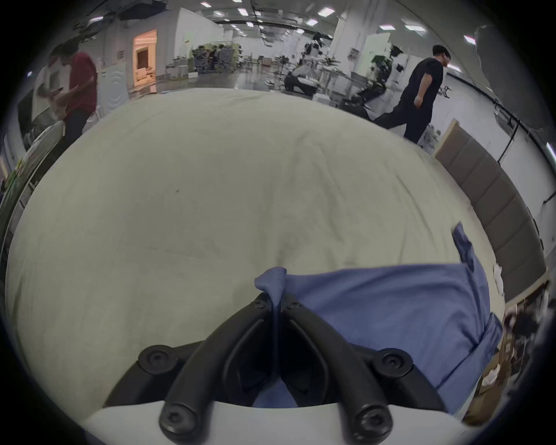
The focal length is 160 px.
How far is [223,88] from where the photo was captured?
1.727ft

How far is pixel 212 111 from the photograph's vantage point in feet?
1.066

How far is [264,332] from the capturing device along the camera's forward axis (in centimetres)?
7.6

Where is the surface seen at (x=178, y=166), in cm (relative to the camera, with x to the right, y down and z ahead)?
(-13.3, -7.6, 18.7)

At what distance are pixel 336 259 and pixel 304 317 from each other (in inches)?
3.44

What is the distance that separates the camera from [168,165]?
18.5cm

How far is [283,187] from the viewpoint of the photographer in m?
0.197

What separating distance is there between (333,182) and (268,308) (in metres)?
0.196

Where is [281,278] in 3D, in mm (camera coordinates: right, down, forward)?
(2, 43, 121)

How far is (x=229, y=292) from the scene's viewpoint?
11.4cm

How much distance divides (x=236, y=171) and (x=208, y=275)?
0.134 meters

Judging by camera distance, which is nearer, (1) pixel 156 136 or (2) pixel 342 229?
(2) pixel 342 229

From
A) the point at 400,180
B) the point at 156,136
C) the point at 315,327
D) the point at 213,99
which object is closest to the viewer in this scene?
the point at 315,327

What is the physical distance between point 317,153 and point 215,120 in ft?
0.738

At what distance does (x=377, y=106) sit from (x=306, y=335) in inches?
158.04

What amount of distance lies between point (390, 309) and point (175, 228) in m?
0.225

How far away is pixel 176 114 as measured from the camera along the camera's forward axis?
0.302m

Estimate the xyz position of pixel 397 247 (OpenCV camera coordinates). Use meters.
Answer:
(0.157, 0.032, 0.178)

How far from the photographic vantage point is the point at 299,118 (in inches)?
15.08

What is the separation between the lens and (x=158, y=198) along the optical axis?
151mm

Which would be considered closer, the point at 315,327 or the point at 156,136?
the point at 315,327

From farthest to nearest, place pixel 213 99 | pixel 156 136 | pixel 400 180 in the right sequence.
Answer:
pixel 213 99 → pixel 400 180 → pixel 156 136

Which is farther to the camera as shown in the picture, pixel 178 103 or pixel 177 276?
pixel 178 103
